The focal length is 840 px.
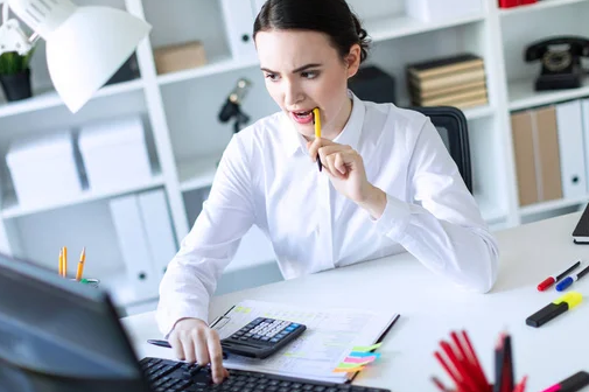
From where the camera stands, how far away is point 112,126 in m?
2.88

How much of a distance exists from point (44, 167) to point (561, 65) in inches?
74.2

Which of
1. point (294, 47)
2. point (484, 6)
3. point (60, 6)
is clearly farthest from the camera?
point (484, 6)

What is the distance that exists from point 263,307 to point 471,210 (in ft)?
1.47

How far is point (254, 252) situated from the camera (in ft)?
9.78

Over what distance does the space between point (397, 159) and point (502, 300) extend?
0.44 meters

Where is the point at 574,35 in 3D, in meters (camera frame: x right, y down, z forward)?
(1.10, -0.63, 3.30)

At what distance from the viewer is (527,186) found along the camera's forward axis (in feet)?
10.2

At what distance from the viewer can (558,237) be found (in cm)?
167

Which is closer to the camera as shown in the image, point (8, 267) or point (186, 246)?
point (8, 267)

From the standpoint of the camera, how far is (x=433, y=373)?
120 cm

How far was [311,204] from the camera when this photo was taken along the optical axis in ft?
5.89

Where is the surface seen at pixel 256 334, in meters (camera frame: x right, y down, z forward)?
(-0.06, 0.22, 1.35)

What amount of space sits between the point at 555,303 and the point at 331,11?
0.70 meters

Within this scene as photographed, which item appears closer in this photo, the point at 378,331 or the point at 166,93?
the point at 378,331

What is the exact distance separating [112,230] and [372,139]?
1.66m

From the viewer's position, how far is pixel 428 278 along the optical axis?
5.12ft

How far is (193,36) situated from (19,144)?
2.36 feet

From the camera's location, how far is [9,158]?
2733 millimetres

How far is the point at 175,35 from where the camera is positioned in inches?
118

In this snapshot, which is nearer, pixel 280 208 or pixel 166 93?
pixel 280 208

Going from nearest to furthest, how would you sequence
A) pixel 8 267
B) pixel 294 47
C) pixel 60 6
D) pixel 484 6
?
pixel 8 267 < pixel 60 6 < pixel 294 47 < pixel 484 6

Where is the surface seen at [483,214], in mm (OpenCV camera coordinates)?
(682, 65, 3032)
